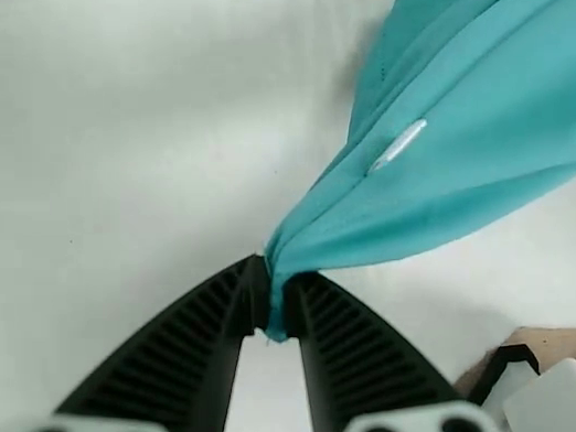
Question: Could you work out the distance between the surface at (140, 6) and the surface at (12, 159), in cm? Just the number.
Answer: 9.1

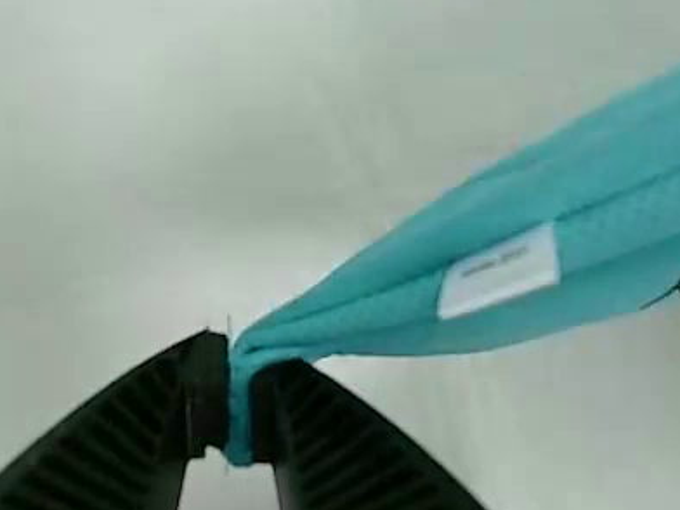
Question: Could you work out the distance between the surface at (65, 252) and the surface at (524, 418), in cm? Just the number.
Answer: 19.9

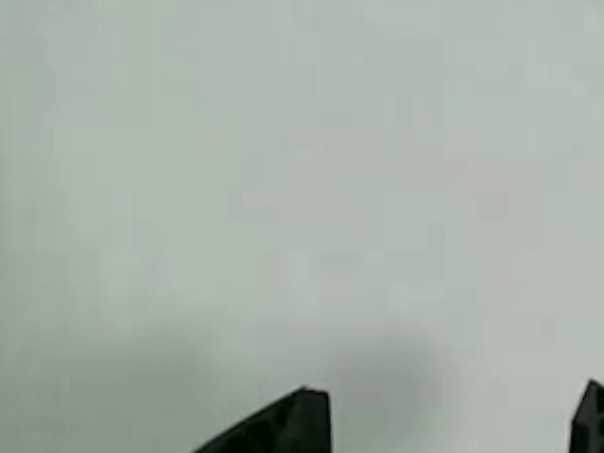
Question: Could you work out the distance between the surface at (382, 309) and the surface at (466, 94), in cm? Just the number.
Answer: 4.5

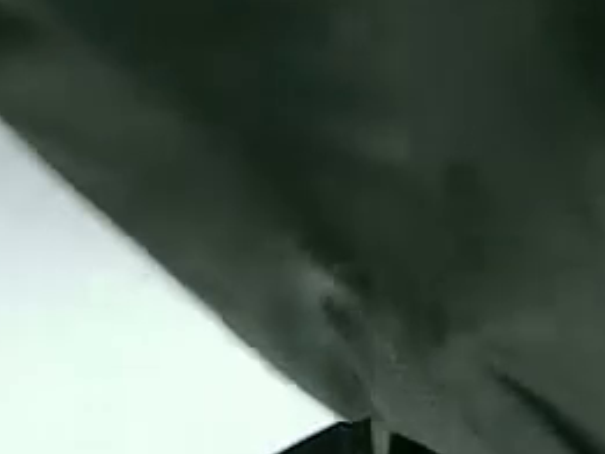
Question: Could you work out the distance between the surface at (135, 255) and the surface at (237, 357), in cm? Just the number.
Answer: 2.3

